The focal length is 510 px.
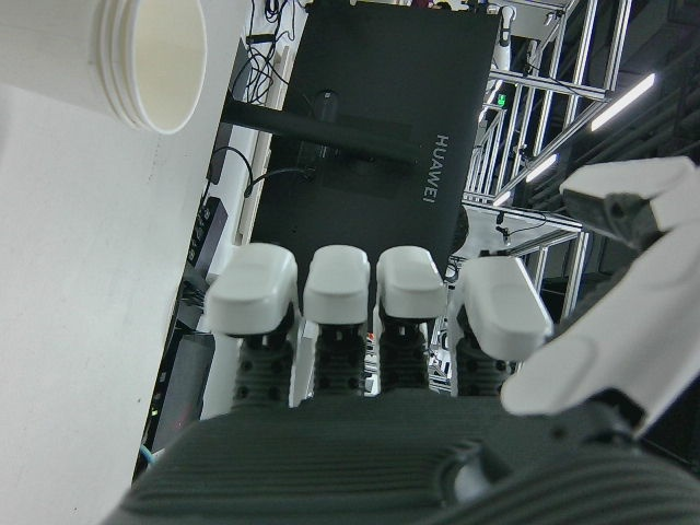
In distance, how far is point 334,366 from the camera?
6.30 inches

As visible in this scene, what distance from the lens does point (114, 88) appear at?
23.4 centimetres

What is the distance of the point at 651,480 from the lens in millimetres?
75

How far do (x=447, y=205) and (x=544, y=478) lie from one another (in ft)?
2.364

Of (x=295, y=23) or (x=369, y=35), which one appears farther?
(x=295, y=23)

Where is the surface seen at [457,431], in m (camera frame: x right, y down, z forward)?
(0.021, 0.032, 0.099)

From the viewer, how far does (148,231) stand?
1.743 feet

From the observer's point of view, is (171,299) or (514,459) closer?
(514,459)

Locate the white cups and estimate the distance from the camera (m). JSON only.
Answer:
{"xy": [126, 55], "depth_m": 0.224}

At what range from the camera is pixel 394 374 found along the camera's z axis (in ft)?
0.544

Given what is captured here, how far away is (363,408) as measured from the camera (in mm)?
113

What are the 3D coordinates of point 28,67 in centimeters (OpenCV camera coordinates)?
(-15.6, -9.6, 24.4)

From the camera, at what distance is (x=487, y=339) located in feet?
0.456

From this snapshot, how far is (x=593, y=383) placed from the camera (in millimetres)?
92

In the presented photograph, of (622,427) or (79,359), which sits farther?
(79,359)

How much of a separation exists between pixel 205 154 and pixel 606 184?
1.843 feet

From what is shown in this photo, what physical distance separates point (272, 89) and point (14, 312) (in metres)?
0.800

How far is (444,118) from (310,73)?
0.781 feet
